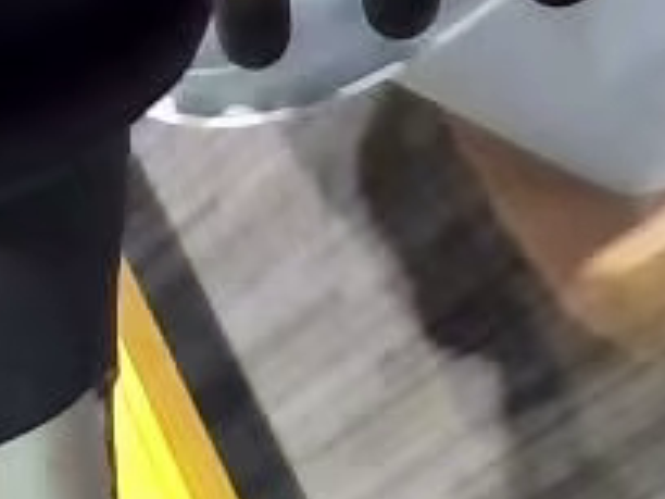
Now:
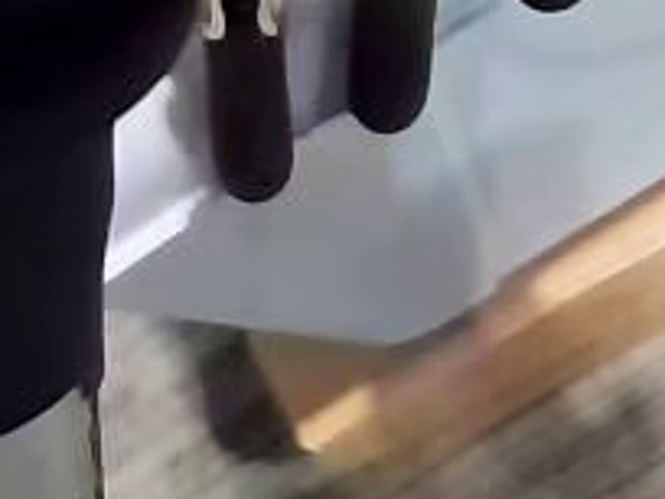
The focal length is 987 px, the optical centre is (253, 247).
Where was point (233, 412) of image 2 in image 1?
[447, 308]
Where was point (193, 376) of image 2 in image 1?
[402, 275]
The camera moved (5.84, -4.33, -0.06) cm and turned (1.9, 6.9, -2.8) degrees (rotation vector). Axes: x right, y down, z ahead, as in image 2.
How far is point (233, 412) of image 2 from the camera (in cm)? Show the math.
Same point in image 1: (447, 308)
Lens distortion: small
Corrected for the turn = (447, 308) rotated by (-1.9, -6.9, 2.8) degrees = (322, 346)
Shift in x = 322 - 233 = 89 px
Pixels from centre = 322 - 253 = 69 px
Depth = (focal length * move right - pixels from centre * move ahead) / shift = (987 * 5.84 - 69 * (-0.06)) / 89 = (5764.08 - (-4.14)) / 89 = 5768.22 / 89 = 64.8 cm
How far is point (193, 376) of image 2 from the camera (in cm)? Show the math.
Same point in image 1: (402, 275)
Lens distortion: small
Corrected for the turn = (402, 275) rotated by (-1.9, -6.9, 2.8) degrees = (280, 312)
Shift in x = 280 - 193 = 87 px
Pixels from centre = 280 - 253 = 27 px
Depth = (focal length * move right - pixels from centre * move ahead) / shift = (987 * 5.84 - 27 * (-0.06)) / 87 = (5764.08 - (-1.62)) / 87 = 5765.7 / 87 = 66.3 cm
